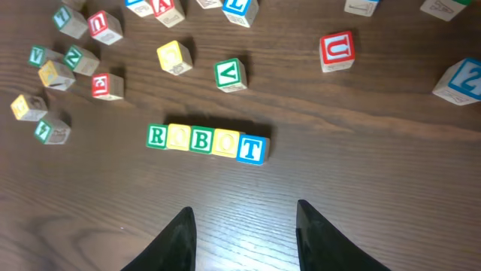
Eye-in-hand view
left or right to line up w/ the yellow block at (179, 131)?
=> Hmm, left.
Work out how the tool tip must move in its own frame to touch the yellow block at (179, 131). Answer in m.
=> Move the gripper 0.072 m left, 0.048 m down and 0.198 m forward.
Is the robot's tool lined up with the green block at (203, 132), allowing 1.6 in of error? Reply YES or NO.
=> NO
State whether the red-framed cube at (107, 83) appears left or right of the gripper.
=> For the red-framed cube at (107, 83), it's left.
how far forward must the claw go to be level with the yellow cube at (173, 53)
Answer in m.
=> Estimated 0.243 m.
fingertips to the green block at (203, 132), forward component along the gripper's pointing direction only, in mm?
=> 188 mm in the pointing direction.
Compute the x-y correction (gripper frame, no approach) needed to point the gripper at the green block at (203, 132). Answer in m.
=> The alignment correction needed for the green block at (203, 132) in the gripper frame is 0.042 m left and 0.046 m down.
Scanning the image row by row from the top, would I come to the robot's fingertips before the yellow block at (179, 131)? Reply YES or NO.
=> NO.
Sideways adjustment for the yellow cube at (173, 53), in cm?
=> Around 8.2 cm left.
